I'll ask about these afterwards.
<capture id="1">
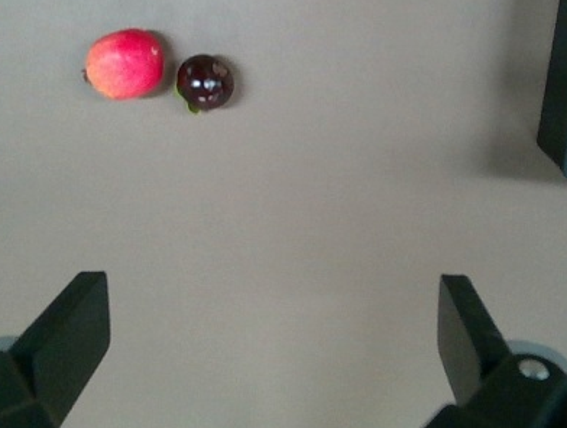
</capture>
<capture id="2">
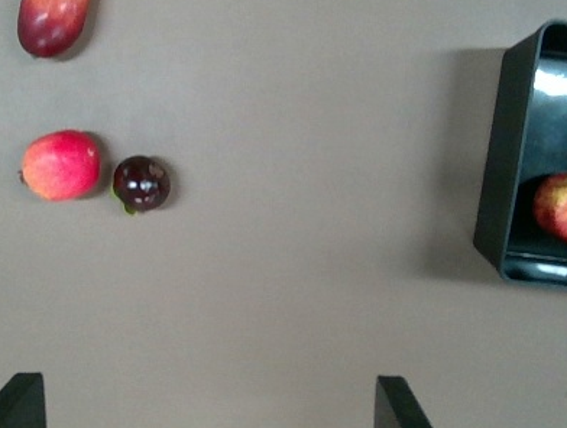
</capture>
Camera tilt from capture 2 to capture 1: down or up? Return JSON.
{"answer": "down"}
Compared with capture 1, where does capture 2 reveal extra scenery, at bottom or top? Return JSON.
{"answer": "top"}
